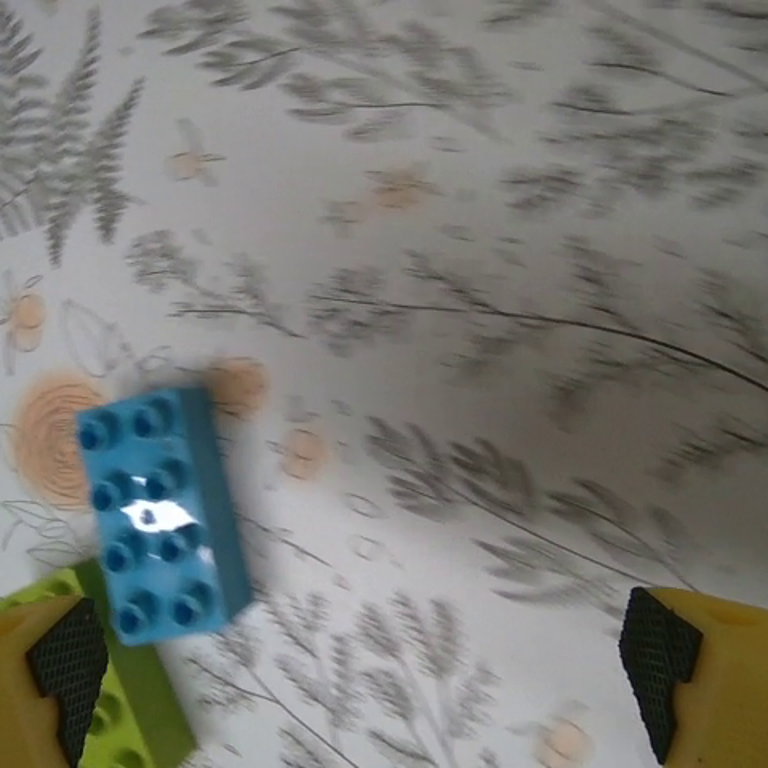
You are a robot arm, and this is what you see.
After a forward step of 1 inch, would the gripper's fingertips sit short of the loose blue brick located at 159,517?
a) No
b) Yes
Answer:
b)
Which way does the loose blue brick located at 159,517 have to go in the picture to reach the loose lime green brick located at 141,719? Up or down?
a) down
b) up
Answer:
a)
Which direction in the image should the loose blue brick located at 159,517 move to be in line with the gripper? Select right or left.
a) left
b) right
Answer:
b)
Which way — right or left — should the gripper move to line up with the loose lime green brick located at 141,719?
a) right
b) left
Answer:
b)
